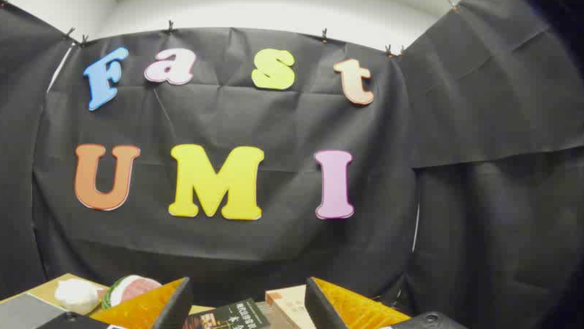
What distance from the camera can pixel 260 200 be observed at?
0.855m

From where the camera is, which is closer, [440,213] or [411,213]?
[440,213]

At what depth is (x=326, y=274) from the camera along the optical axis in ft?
2.796

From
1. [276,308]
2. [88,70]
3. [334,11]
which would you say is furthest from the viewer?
[334,11]

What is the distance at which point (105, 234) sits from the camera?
669mm

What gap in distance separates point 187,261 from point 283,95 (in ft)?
2.811

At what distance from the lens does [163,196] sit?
77.6 cm

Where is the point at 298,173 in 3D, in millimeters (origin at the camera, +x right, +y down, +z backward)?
(26, 42, -911)

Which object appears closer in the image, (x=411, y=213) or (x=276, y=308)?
(x=276, y=308)

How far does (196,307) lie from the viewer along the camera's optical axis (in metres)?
0.615

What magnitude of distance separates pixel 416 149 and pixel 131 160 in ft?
4.149

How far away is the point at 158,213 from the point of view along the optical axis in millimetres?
754

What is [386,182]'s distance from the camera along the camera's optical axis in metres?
0.989

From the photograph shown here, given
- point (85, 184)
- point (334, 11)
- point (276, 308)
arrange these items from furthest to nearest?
point (334, 11)
point (85, 184)
point (276, 308)

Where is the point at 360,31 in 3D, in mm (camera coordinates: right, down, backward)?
(450, -923, -1155)

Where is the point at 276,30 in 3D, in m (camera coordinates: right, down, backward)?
(-0.049, -0.809, -1.031)

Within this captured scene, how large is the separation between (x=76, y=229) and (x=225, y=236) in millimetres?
690

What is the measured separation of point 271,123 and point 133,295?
0.858 meters

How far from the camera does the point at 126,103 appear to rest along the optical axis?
81.2 cm

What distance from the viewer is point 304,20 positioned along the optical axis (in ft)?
3.581

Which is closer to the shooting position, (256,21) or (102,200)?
(102,200)

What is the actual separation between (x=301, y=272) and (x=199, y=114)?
831 millimetres

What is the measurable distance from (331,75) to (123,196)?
1.108 metres
